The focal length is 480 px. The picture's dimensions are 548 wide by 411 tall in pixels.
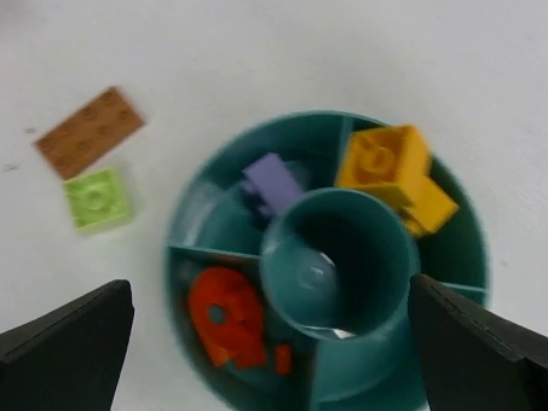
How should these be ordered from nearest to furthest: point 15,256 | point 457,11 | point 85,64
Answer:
1. point 15,256
2. point 85,64
3. point 457,11

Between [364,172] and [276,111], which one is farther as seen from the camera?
[276,111]

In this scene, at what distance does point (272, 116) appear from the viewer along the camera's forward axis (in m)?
0.327

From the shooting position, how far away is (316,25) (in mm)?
342

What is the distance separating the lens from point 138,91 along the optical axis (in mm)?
326

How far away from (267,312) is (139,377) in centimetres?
9.4

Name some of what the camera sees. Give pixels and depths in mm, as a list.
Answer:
- bowl [369,404]: 225 mm

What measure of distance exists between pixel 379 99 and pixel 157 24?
0.530ft

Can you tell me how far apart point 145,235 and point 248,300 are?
0.088 m

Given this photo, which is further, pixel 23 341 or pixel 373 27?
pixel 373 27

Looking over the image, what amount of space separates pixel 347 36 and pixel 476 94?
3.93 inches

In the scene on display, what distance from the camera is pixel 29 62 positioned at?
327 mm

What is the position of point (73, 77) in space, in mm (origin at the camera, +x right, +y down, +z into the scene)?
(-134, -85, 326)

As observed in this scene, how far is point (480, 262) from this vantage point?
0.220 metres

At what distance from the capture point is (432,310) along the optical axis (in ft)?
0.404

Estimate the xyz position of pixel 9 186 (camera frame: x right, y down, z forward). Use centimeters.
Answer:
(-16.9, -1.2, 30.9)

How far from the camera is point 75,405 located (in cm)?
10.8

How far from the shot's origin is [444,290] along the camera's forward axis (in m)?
0.124
